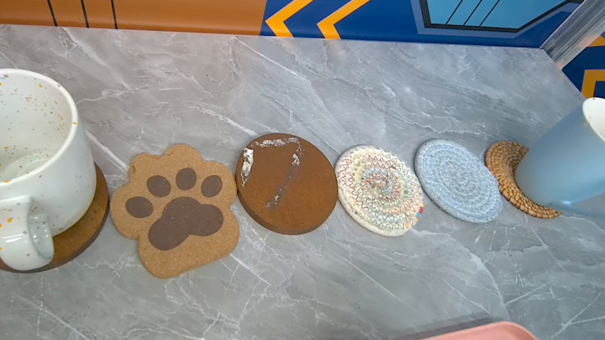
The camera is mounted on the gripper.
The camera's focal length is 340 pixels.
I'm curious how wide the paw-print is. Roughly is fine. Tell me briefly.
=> Looks like 11cm.
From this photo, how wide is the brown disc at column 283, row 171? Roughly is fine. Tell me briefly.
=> Roughly 11cm.
